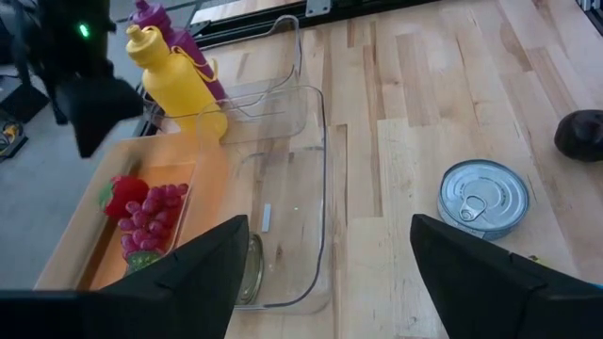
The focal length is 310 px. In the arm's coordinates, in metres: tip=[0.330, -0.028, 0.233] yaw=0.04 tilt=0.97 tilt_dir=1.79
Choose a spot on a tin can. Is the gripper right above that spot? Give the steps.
Tin can: pixel (484, 197)
Going straight down, the gripper lands at: (376, 325)
Gap right in the image ≈ 0.129 m
Gap up in the image ≈ 0.114 m
Image right, in the arm's axes = (cos(yaw), sin(yaw)) = (cos(0.04), sin(0.04)) = (0.999, 0.040)
Image up, in the arm's axes = (-sin(yaw), cos(yaw)) = (-0.040, 0.999)
Move = gap right * image right + gap up * image up = 0.129 * (0.999, 0.040) + 0.114 * (-0.040, 0.999) = (0.124, 0.119) m
Target = tip + move = (0.330, -0.028) + (0.124, 0.119) = (0.454, 0.091) m
Distance to move = sqrt(0.124^2 + 0.119^2) = 0.172 m
Lined up (within 0.02 m)? 0.172 >= 0.02, so no
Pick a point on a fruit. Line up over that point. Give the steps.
Fruit: pixel (126, 189)
Going straight down, the gripper lands at: (376, 325)
Gap right in the image ≈ -0.321 m
Gap up in the image ≈ 0.177 m
Image right, in the arm's axes = (cos(yaw), sin(yaw)) = (cos(0.04), sin(0.04)) = (0.999, 0.040)
Image up, in the arm's axes = (-sin(yaw), cos(yaw)) = (-0.040, 0.999)
Move = gap right * image right + gap up * image up = -0.321 * (0.999, 0.040) + 0.177 * (-0.040, 0.999) = (-0.328, 0.164) m
Target = tip + move = (0.330, -0.028) + (-0.328, 0.164) = (0.002, 0.136) m
Distance to move = sqrt((-0.328)^2 + 0.164^2) = 0.367 m
Lined up before moving (within 0.02 m)? 0.367 >= 0.02, so no
